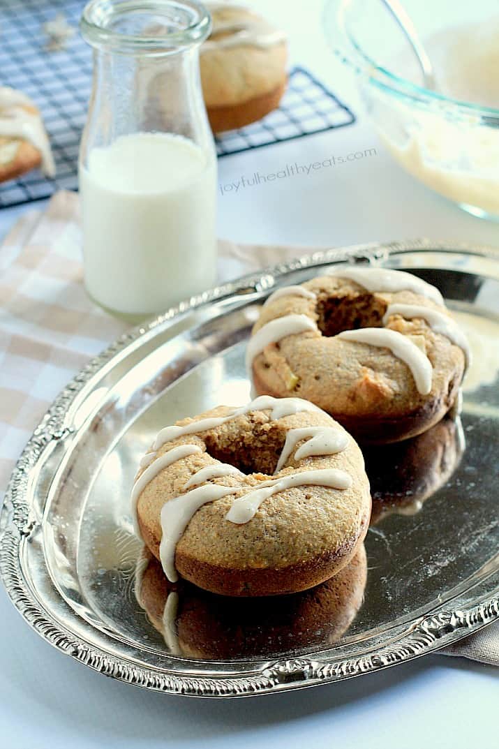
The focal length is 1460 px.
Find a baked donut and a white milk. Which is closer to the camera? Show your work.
Baked donut: at (253, 498), depth ≈ 48.6 cm
White milk: at (149, 223), depth ≈ 62.2 cm
Comparison: 48.6 < 62.2
Answer: baked donut
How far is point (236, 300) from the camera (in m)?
0.645
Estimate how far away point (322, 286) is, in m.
0.593
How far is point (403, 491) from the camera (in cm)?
55.0
